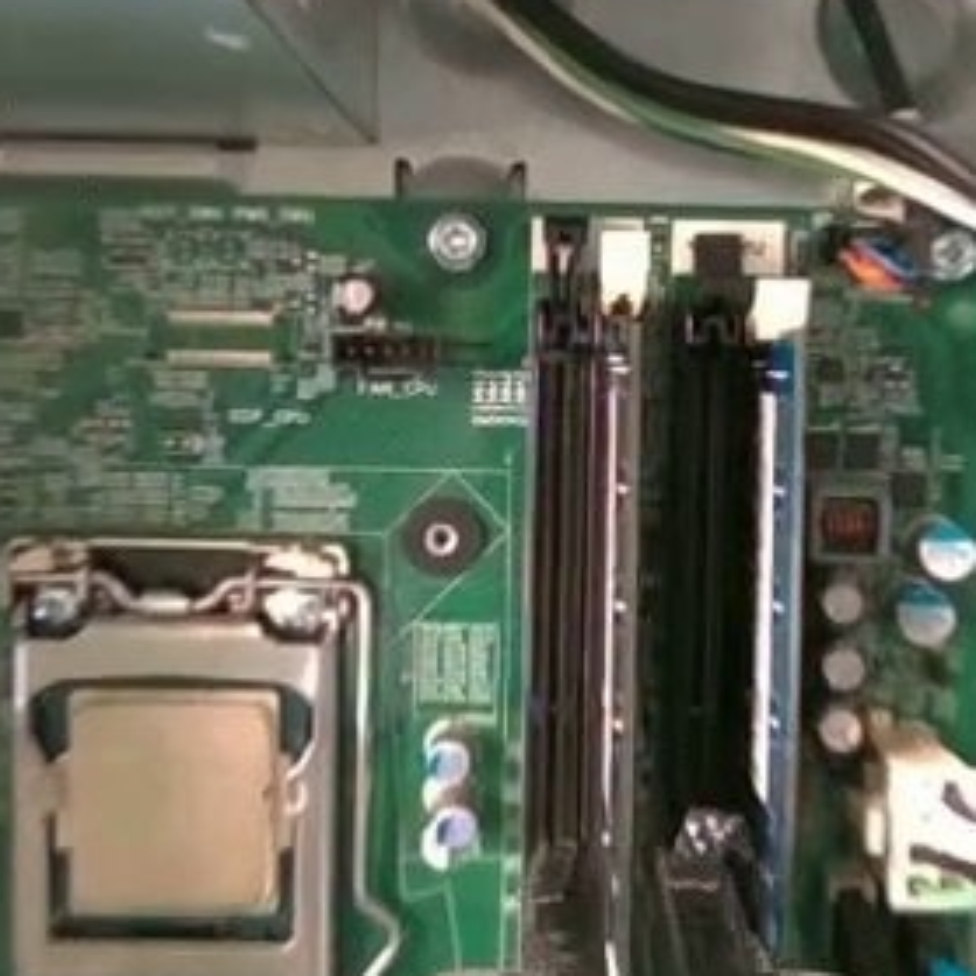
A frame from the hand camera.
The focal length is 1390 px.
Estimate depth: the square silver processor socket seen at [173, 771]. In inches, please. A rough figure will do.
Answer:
8 inches.
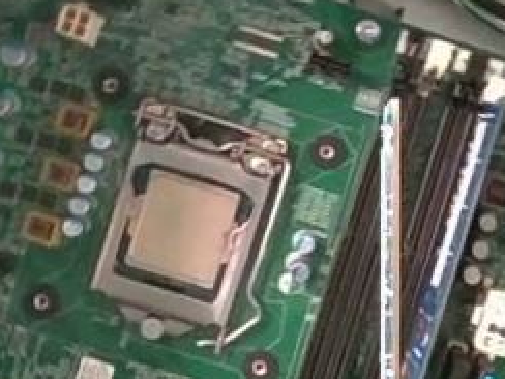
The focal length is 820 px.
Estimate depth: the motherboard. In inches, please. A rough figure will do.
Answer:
11 inches.
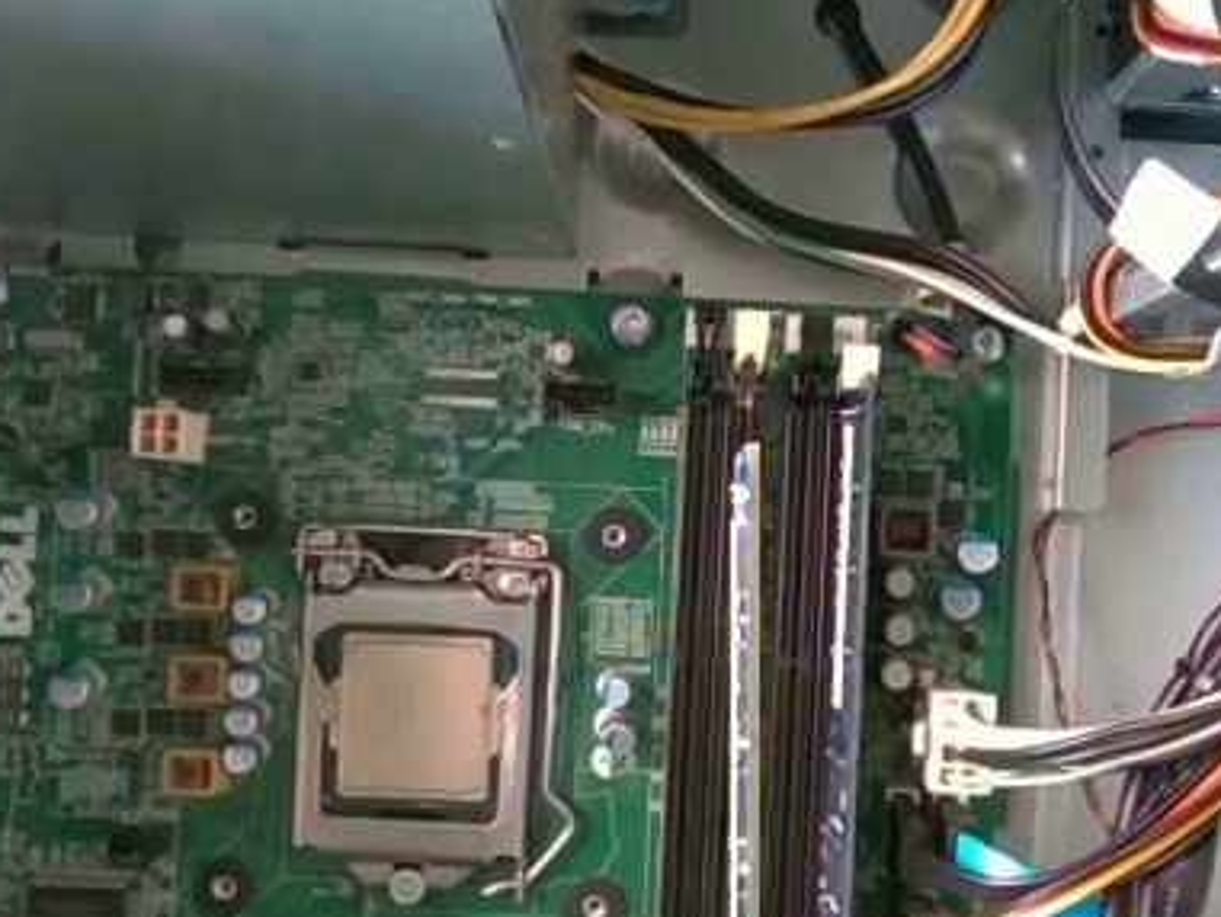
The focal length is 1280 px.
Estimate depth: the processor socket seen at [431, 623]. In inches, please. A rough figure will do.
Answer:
10 inches.
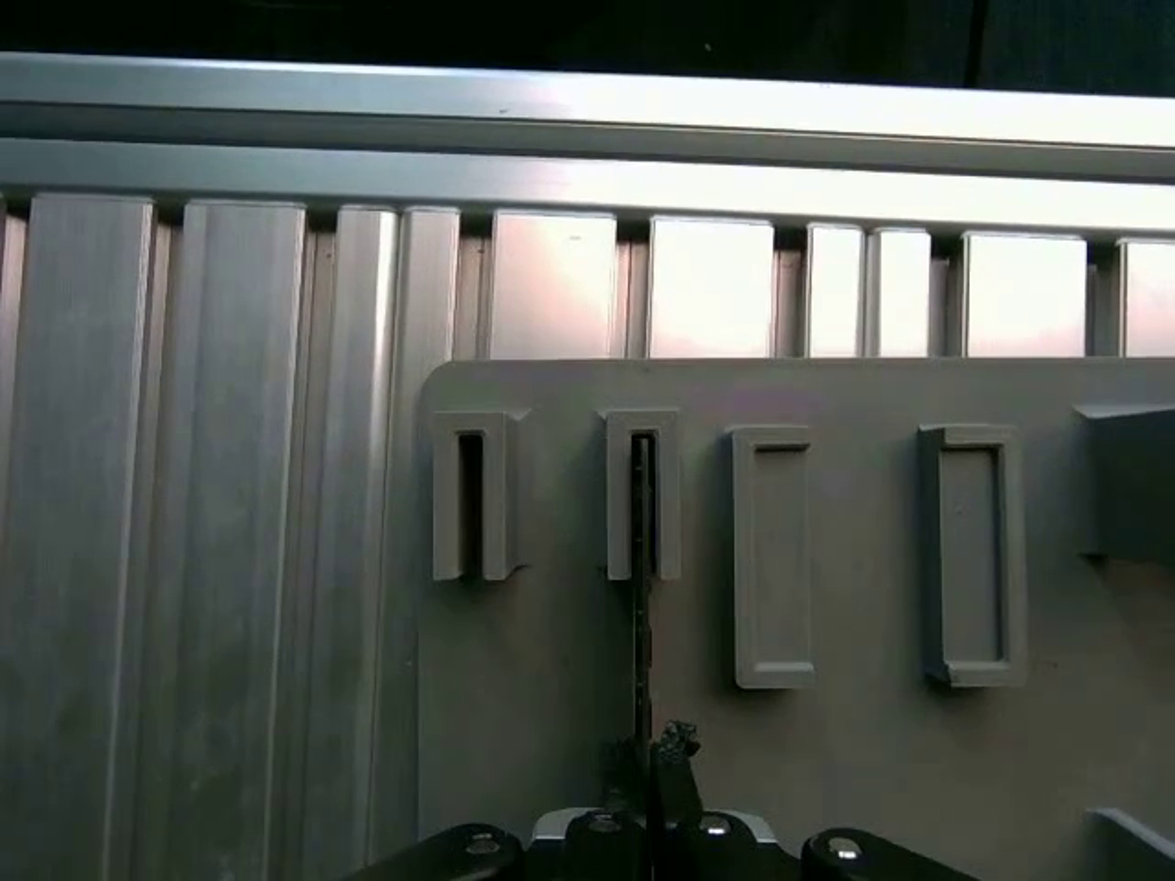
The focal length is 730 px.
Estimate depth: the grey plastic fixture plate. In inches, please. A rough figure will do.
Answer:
7 inches.
